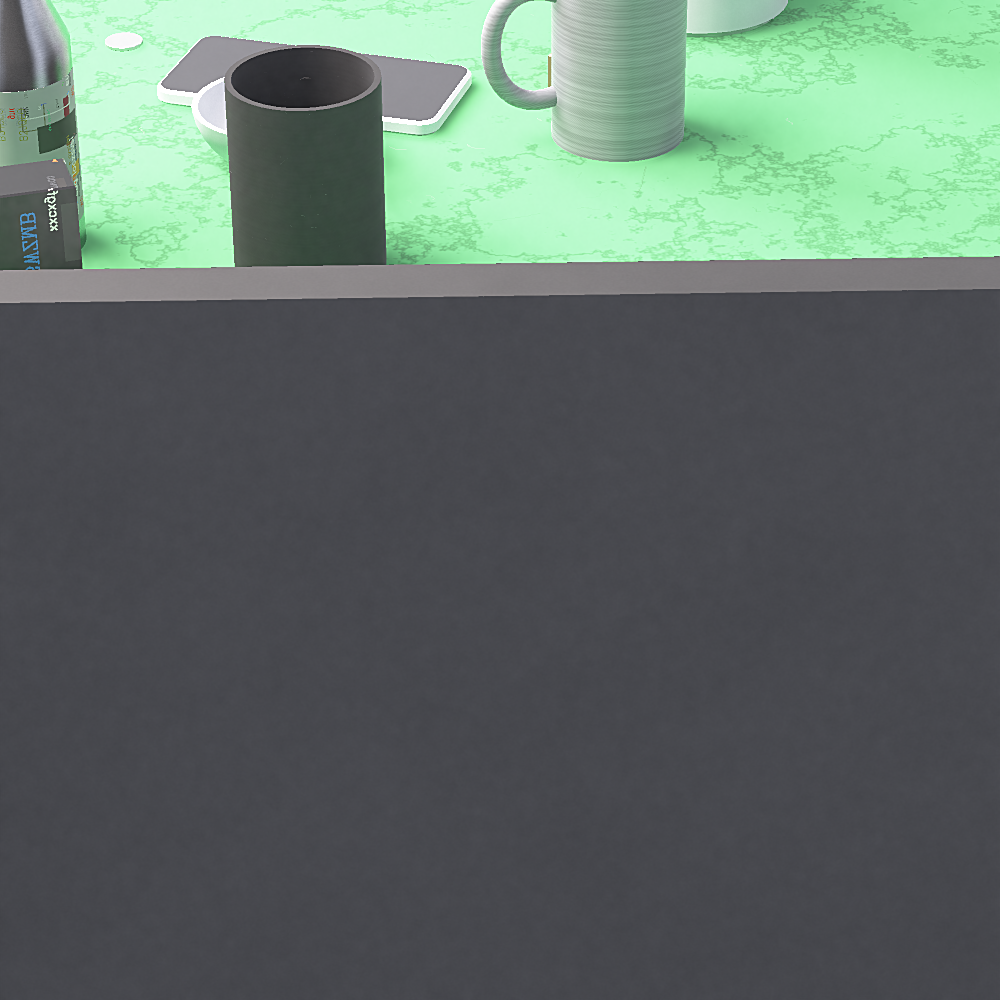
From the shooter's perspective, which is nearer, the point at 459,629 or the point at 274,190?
the point at 459,629

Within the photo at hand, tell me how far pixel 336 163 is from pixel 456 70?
0.812 feet

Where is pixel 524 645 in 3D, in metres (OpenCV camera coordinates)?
(0.007, 0.045, 1.011)

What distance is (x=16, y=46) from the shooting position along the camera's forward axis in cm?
148.0

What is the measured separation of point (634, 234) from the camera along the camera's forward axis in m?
1.559

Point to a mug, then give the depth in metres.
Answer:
(306, 158), 1.460 metres

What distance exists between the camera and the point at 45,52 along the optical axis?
1.486 metres

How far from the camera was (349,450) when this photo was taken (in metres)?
0.973

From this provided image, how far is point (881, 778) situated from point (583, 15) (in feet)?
2.102

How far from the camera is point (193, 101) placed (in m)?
1.616

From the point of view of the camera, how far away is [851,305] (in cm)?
95.0

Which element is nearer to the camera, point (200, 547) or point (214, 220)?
point (200, 547)

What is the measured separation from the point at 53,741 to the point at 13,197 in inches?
17.00

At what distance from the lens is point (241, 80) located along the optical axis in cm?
149.4

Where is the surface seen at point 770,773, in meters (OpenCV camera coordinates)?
(0.085, 0.086, 1.038)

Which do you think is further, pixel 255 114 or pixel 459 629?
pixel 255 114

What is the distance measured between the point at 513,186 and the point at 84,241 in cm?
21.0

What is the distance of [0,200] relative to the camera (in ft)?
4.594
